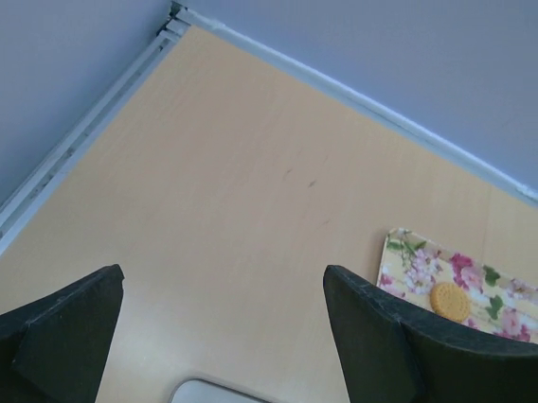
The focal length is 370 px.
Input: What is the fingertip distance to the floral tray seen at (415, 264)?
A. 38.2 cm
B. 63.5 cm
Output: A
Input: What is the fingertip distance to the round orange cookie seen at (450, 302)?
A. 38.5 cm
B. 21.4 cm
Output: A
